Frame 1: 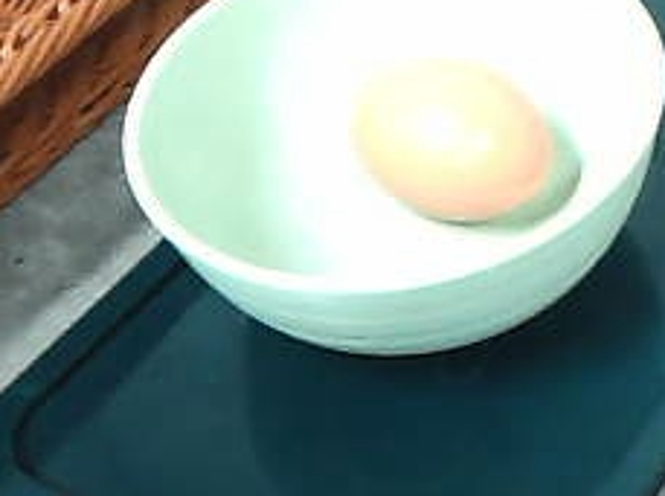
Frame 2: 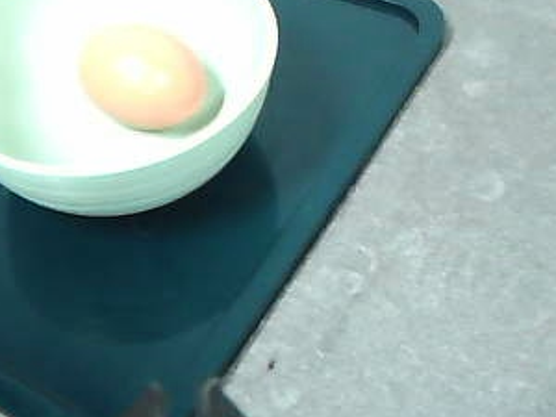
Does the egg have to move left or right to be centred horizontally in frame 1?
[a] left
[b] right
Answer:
a
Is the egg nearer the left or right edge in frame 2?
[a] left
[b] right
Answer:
a
